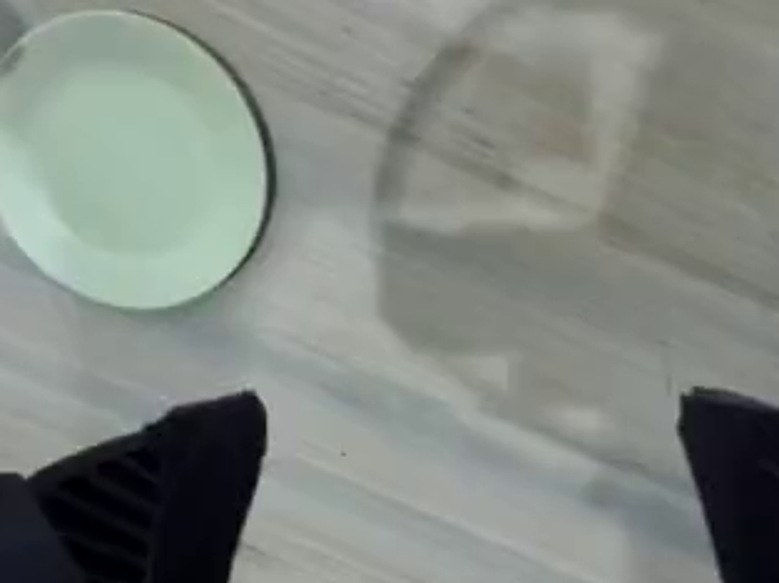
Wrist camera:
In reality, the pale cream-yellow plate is 12 cm wide.
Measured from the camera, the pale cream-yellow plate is 36 cm away.
